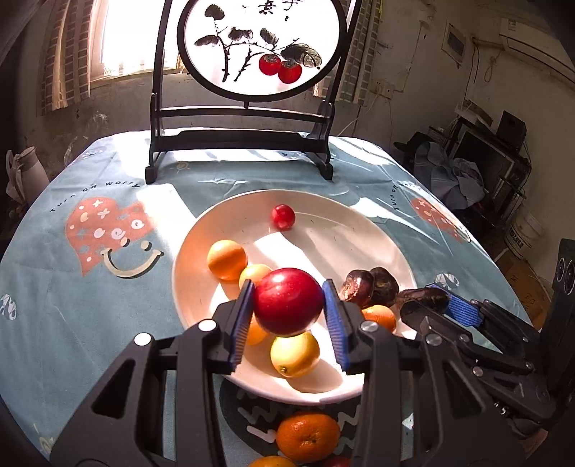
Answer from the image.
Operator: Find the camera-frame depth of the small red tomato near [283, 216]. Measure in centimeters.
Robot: 27.3 centimeters
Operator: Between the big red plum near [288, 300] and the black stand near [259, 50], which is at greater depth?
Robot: the black stand
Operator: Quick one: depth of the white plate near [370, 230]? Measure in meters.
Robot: 0.288 meters
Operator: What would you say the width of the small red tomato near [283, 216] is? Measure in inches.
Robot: 1.2 inches
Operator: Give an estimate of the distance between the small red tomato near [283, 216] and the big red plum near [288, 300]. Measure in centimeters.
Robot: 17.8 centimeters
